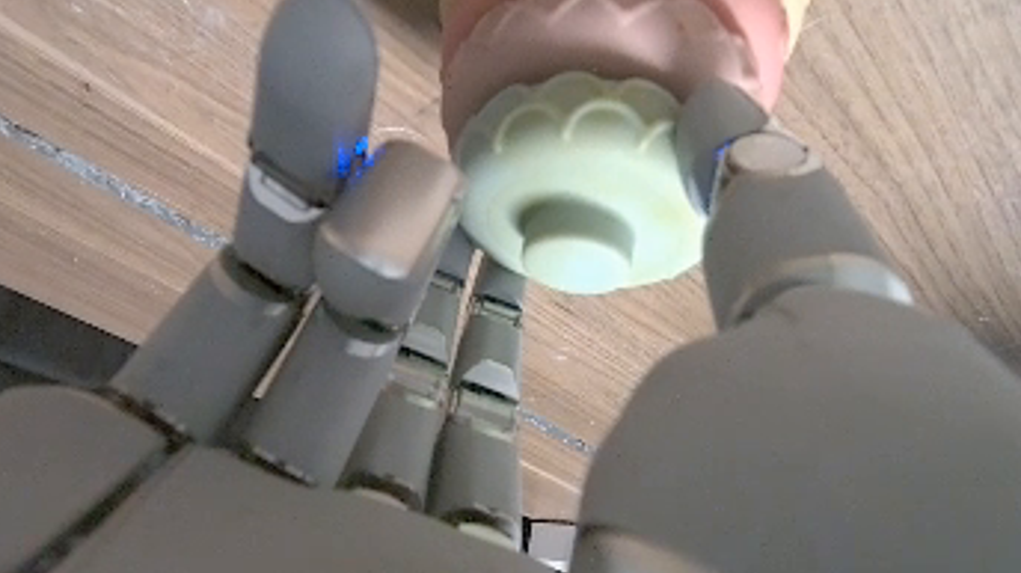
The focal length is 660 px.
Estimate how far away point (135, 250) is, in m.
0.402
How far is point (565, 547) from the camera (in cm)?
80.6
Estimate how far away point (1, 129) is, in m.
0.315
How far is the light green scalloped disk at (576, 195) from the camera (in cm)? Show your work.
Physical size ≈ 4.2 cm
Endpoints: (550, 82), (600, 293)
Apparent size = √((600 - 550)² + (293 - 82)²) = 217 px
Distance from the camera = focal length × physical size / apparent size = 660 × 4.2 / 217 = 12.8 cm
